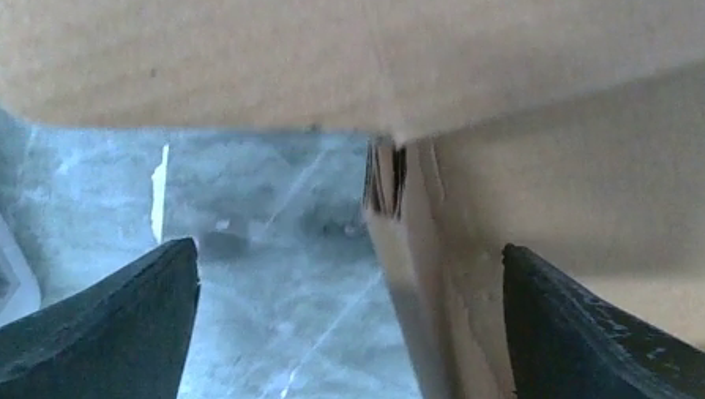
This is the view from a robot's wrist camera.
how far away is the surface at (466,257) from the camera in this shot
0.15 metres
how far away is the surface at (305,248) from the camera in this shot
0.16 metres
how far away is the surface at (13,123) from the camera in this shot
0.15 metres
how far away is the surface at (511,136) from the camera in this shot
0.14 metres
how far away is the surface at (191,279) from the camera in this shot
0.15 metres
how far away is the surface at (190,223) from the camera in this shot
0.16 metres
